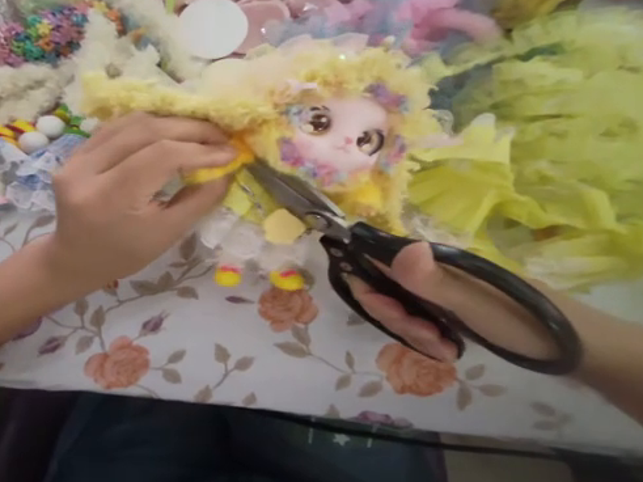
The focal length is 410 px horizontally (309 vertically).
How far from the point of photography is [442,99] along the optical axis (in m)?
0.378

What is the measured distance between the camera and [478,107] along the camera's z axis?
14.55 inches

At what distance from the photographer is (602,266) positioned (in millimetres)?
325

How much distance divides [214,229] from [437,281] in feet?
0.329

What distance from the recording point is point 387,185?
0.788 feet

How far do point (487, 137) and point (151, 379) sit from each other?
298 mm

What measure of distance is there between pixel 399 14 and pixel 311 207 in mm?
239

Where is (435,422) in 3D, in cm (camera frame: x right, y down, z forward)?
(6.4, 14.9, 29.9)

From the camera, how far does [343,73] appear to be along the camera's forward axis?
182 millimetres

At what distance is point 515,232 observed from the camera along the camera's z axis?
0.376 metres

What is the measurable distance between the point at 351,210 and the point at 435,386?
16.2 cm

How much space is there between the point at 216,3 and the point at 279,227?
0.819 ft

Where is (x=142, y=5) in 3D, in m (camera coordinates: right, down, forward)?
(-0.124, -0.225, 0.265)

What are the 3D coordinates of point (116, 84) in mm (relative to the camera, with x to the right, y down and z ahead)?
(-95, -100, 176)

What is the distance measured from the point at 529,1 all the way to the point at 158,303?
0.393 metres

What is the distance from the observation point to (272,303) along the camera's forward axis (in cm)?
28.0

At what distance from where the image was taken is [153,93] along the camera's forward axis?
168mm

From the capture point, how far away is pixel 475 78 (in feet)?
1.206
